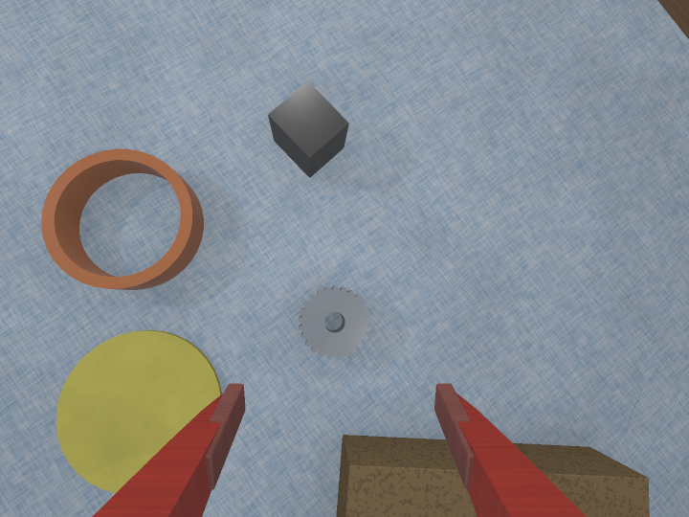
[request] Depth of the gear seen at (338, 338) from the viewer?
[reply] The gear seen at (338, 338) is at a depth of 22.9 cm.
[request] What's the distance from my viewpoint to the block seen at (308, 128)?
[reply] The distance between the camera and the block seen at (308, 128) comes out to 22.6 cm.
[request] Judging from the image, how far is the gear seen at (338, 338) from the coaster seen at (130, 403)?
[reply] Going straight from the gear seen at (338, 338) to the coaster seen at (130, 403) covers 14.2 cm.
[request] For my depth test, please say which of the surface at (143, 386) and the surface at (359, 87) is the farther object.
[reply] Of the two, the surface at (143, 386) and the surface at (359, 87), the farther is the surface at (359, 87).
